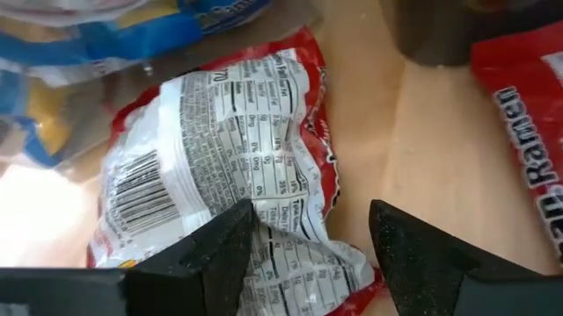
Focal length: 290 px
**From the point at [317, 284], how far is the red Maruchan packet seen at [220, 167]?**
5.4cm

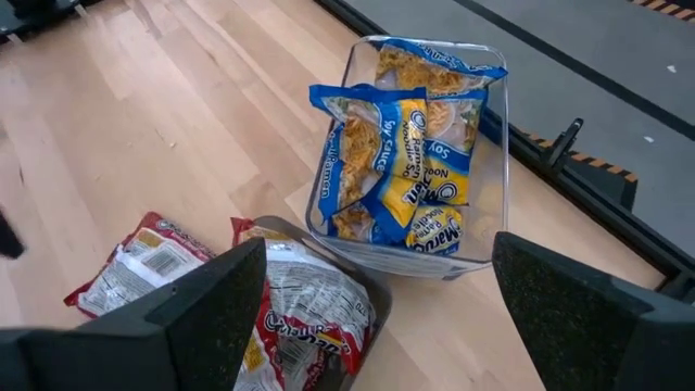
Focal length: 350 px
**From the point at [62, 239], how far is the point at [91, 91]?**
23.2cm

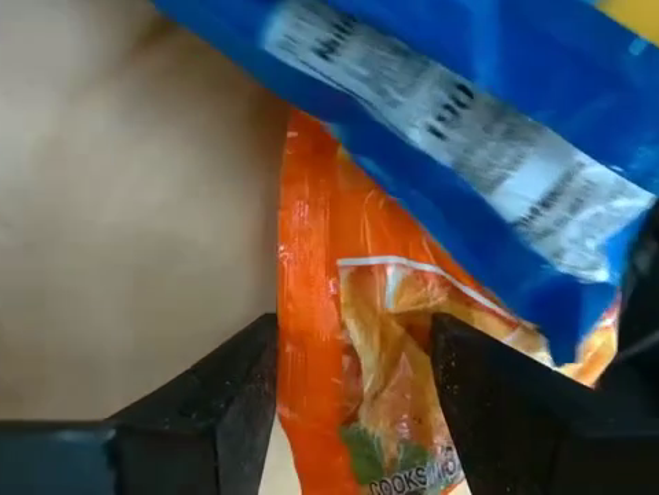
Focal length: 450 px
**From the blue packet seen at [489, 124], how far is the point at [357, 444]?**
7.3cm

